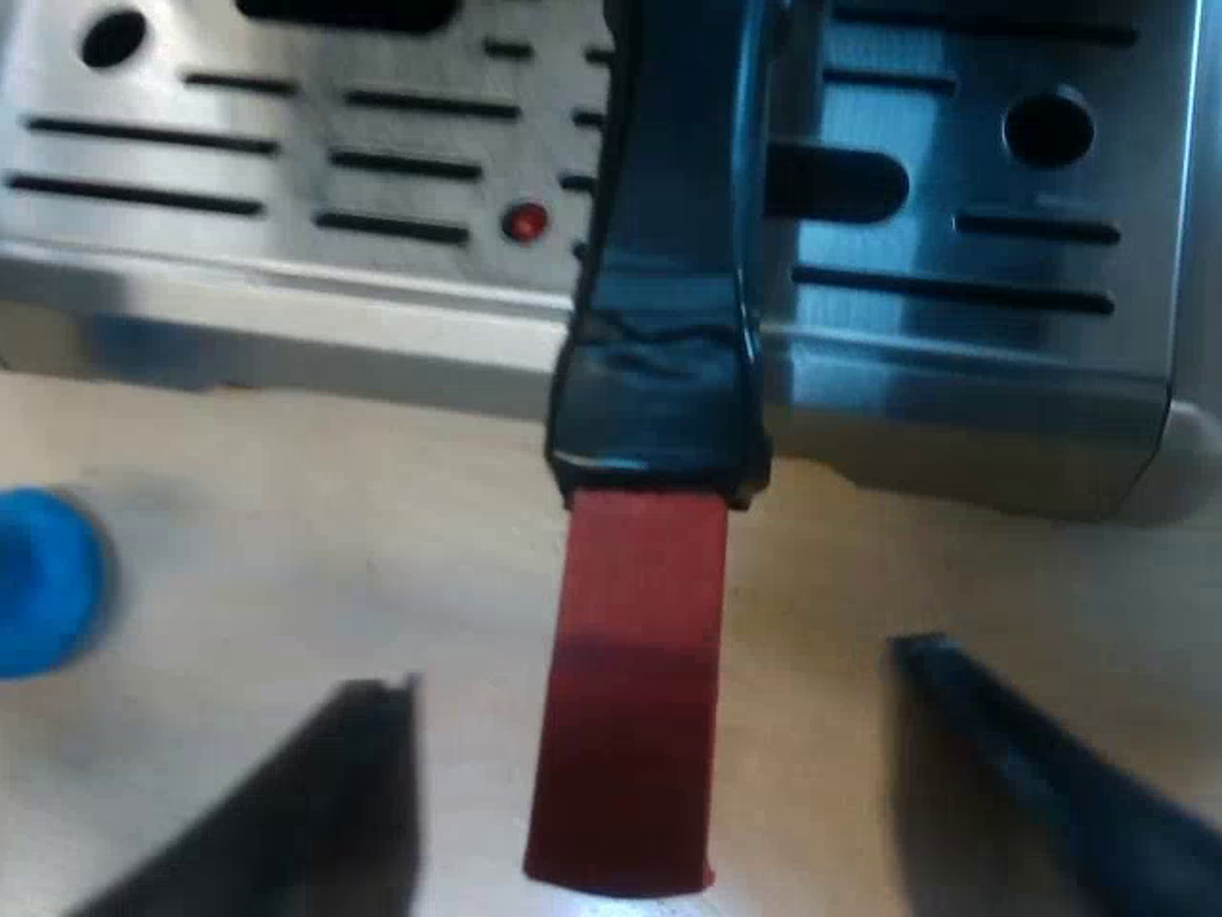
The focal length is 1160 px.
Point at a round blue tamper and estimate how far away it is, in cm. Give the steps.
Pixel: (39, 583)
Edges: (58, 491), (58, 669)
Span in the image = 669 - 491 = 178 px
Real span: about 4.7 cm
Depth = focal length * real span / span in the image = 1160 * 4.7 / 178 = 30.6 cm
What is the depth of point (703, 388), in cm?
14.1
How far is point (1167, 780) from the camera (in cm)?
27.8
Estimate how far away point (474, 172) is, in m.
0.27
